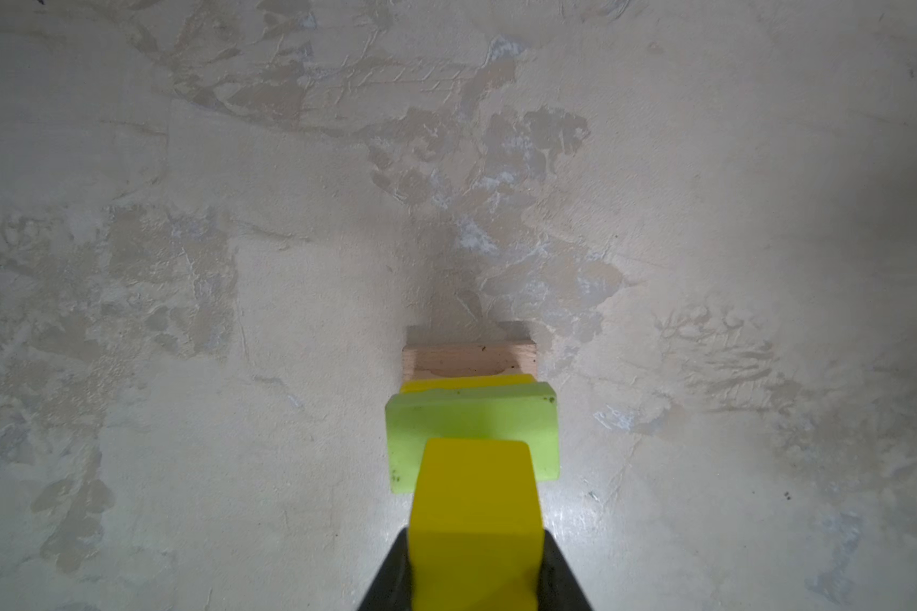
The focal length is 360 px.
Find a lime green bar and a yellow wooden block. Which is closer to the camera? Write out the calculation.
Lime green bar: pixel (511, 411), depth ≈ 12.6 cm
Yellow wooden block: pixel (475, 516), depth ≈ 8.0 cm
Depths: 8.0 < 12.6
Closer: yellow wooden block
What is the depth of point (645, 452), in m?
0.221
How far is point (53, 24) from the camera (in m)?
0.199
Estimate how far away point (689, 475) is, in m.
0.223
